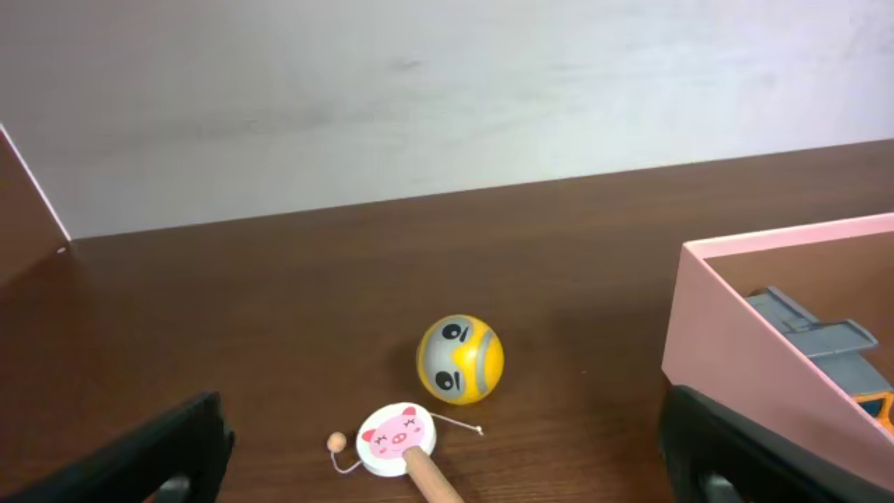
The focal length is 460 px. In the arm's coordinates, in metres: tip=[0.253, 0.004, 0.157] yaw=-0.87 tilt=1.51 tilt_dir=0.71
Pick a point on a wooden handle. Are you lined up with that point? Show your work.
Wooden handle: pixel (423, 477)
Going straight down, the gripper lands: below the picture
Error right in the picture ≈ -0.032 m
Error up in the picture ≈ 0.092 m
Picture right, in the arm's axes = (cos(yaw), sin(yaw)) = (cos(-0.87), sin(-0.87)) = (0.645, -0.764)
Picture up, in the arm's axes = (-sin(yaw), cos(yaw)) = (0.764, 0.645)
Move = error right · picture right + error up · picture up = -0.032 · (0.645, -0.764) + 0.092 · (0.764, 0.645) = (0.050, 0.084) m
Goal = tip + move = (0.253, 0.004) + (0.050, 0.084) = (0.303, 0.088) m
Distance to move = √(0.050² + 0.084²) = 0.098 m
Lined up (within 0.02 m)? 0.098 ≥ 0.02, so no
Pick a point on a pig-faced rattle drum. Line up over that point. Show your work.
Pig-faced rattle drum: pixel (396, 435)
Going straight down, the gripper lands: below the picture
Error right in the picture ≈ -0.051 m
Error up in the picture ≈ 0.123 m
Picture right, in the arm's axes = (cos(yaw), sin(yaw)) = (cos(-0.87), sin(-0.87)) = (0.645, -0.764)
Picture up, in the arm's axes = (-sin(yaw), cos(yaw)) = (0.764, 0.645)
Move = error right · picture right + error up · picture up = -0.051 · (0.645, -0.764) + 0.123 · (0.764, 0.645) = (0.061, 0.118) m
Goal = tip + move = (0.253, 0.004) + (0.061, 0.118) = (0.314, 0.122) m
Distance to move = √(0.061² + 0.118²) = 0.133 m
Lined up before the move (within 0.02 m)? 0.133 ≥ 0.02, so no
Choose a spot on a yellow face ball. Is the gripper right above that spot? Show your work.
Yellow face ball: pixel (461, 348)
Going straight down, the gripper lands: below the picture
Error right in the picture ≈ -0.004 m
Error up in the picture ≈ 0.149 m
Picture right, in the arm's axes = (cos(yaw), sin(yaw)) = (cos(-0.87), sin(-0.87)) = (0.645, -0.764)
Picture up, in the arm's axes = (-sin(yaw), cos(yaw)) = (0.764, 0.645)
Move = error right · picture right + error up · picture up = -0.004 · (0.645, -0.764) + 0.149 · (0.764, 0.645) = (0.111, 0.099) m
Goal = tip + move = (0.253, 0.004) + (0.111, 0.099) = (0.364, 0.103) m
Distance to move = √(0.111² + 0.099²) = 0.149 m
Lined up (within 0.02 m)? 0.149 ≥ 0.02, so no
